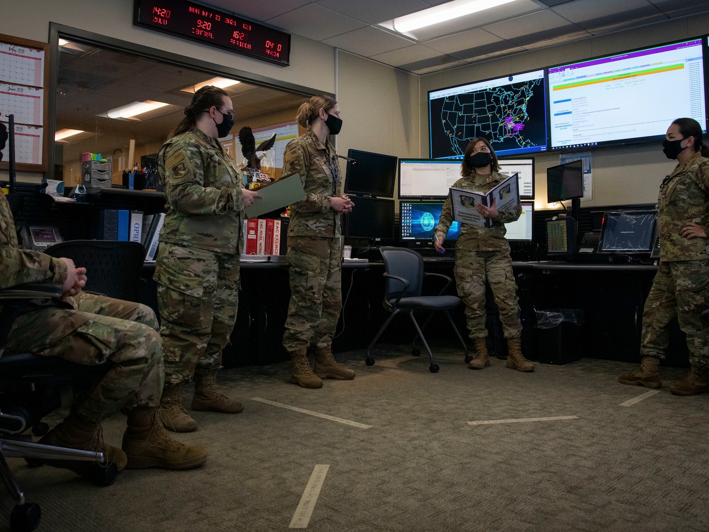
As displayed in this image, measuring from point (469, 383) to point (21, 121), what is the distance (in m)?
2.97

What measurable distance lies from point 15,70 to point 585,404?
3.54 m

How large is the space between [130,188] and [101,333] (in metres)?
2.15

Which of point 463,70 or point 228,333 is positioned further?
point 463,70

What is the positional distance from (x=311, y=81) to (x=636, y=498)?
403cm

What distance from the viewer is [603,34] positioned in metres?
4.71

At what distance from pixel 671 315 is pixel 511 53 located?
293cm

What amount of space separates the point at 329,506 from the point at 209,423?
1.04 metres

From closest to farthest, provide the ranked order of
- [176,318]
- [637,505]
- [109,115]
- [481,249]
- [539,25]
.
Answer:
[637,505], [176,318], [481,249], [539,25], [109,115]

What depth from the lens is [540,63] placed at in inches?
200

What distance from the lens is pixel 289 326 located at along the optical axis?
10.8 ft

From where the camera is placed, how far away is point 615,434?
234 cm

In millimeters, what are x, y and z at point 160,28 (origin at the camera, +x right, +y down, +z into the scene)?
(-1286, -1577, 3806)

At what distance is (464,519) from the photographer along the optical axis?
153 cm

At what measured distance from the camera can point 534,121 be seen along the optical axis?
4.96 metres

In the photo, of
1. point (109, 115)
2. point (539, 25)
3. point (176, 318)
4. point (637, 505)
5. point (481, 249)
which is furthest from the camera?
point (109, 115)

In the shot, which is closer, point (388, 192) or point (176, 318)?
point (176, 318)

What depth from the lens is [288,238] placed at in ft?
11.0

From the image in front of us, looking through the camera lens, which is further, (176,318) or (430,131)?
(430,131)

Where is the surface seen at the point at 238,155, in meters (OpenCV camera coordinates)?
(-1.10, -1.05, 5.46)

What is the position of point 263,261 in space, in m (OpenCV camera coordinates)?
(-0.57, -0.03, 3.63)

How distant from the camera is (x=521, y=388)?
3.25 meters

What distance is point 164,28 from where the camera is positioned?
12.5 feet
